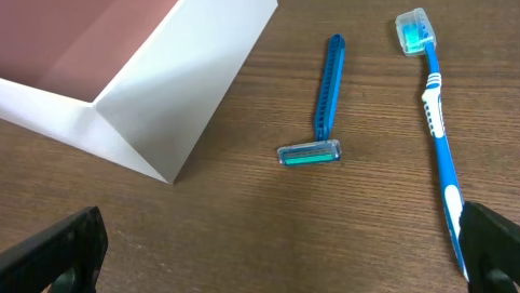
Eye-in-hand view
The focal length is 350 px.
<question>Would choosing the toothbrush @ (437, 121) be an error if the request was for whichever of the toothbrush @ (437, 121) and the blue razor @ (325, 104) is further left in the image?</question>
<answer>Yes</answer>
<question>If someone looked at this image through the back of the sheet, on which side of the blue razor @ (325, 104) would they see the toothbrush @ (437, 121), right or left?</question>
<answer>Left</answer>
